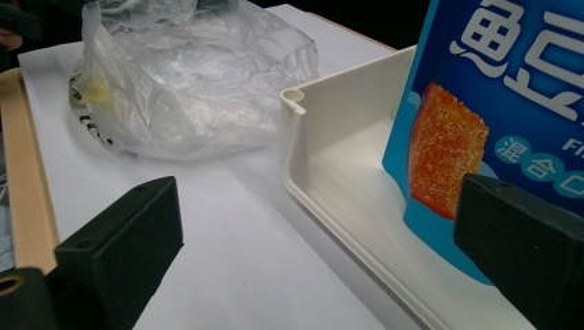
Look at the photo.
1. Which is farther from the spot the photo was taken from, the spot at pixel [192, 261] or the tray at [331, 171]? Use a full sentence.
Out of the spot at pixel [192, 261] and the tray at [331, 171], the one further from the camera is the tray at [331, 171].
2. So how far away from us is the spot at pixel [94, 190] in this picture in centimeters? Use a full sentence.
In camera coordinates, the spot at pixel [94, 190] has a depth of 25.9cm.
3. So how far away from us is the spot at pixel [232, 94] in this picture in centimeters? Use a full sentence.
The range from the camera to the spot at pixel [232, 94] is 27.5cm.
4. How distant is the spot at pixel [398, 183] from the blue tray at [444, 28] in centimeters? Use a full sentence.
I don't see the blue tray anywhere in the frame.
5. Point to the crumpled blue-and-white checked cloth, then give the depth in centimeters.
I can't find the crumpled blue-and-white checked cloth in this picture.
